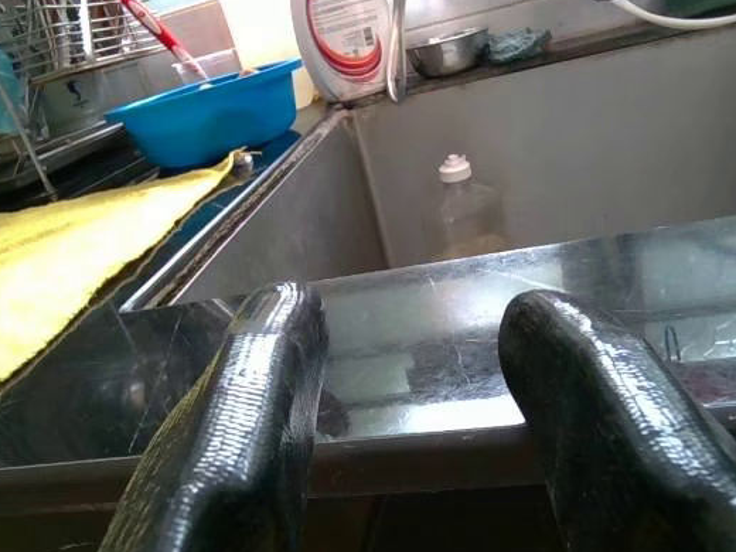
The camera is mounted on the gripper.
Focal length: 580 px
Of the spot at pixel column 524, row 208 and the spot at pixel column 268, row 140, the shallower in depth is the spot at pixel column 268, row 140.
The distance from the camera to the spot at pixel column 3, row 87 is 0.492 m.
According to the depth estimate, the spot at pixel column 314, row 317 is 0.097 m from the camera.
